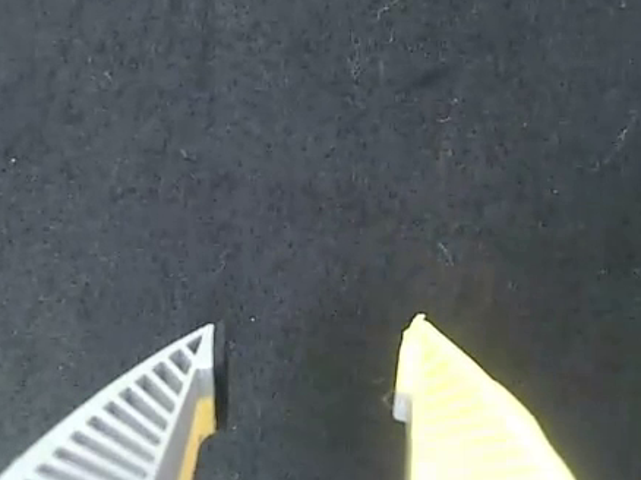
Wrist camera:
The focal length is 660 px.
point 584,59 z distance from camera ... 19.2 cm
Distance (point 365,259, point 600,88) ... 8.1 cm
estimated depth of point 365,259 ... 17.6 cm
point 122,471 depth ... 8.8 cm
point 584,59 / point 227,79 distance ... 9.8 cm
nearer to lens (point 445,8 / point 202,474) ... point 202,474
